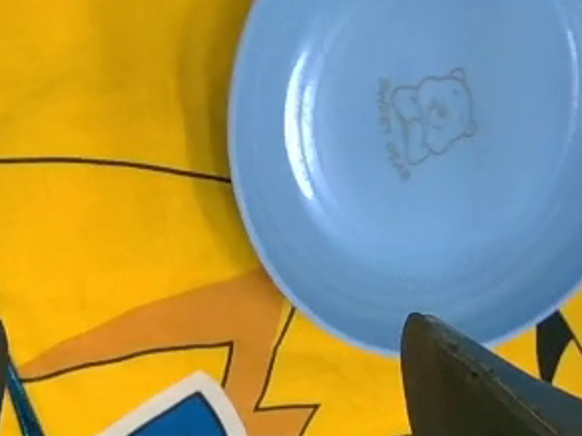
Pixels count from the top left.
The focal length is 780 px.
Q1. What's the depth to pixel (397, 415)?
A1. Maybe 0.363 meters.

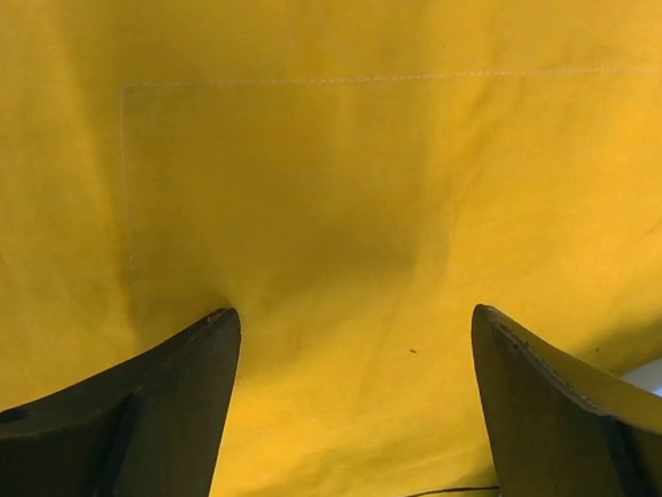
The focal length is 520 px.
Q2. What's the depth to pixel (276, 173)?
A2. Maybe 0.133 meters.

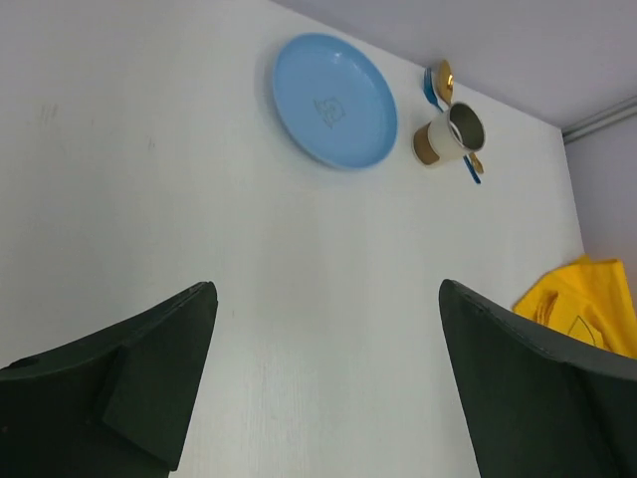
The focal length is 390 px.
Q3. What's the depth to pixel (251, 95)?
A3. Maybe 0.488 meters.

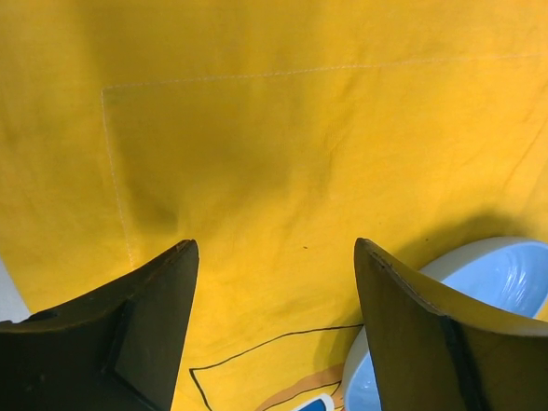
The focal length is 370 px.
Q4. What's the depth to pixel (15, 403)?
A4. Maybe 0.052 meters.

